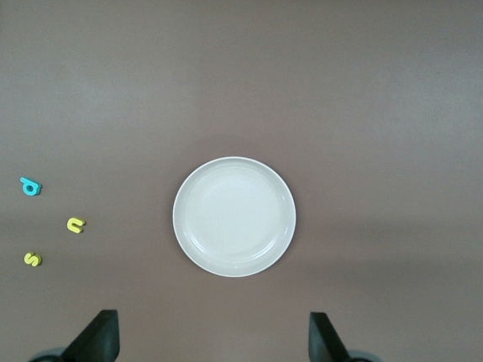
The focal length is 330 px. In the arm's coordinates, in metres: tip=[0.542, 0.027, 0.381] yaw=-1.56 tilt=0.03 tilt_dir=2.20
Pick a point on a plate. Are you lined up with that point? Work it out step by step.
Plate: pixel (234, 208)
Going straight down, the gripper lands at: (235, 206)
Error right in the picture: about -0.002 m
Error up in the picture: about -0.004 m
Picture right, in the arm's axes = (cos(yaw), sin(yaw)) = (cos(-1.56), sin(-1.56)) = (0.011, -1.000)
Picture up, in the arm's axes = (-sin(yaw), cos(yaw)) = (1.000, 0.011)
Move = error right * picture right + error up * picture up = -0.002 * (0.011, -1.000) + (-0.004) * (1.000, 0.011) = (-0.004, 0.002) m
New position = tip + move = (0.542, 0.027) + (-0.004, 0.002) = (0.538, 0.029) m
Length of the move = sqrt((-0.004)^2 + 0.002^2) = 0.004 m
Lined up (within 0.02 m)? 0.004 < 0.02, so yes
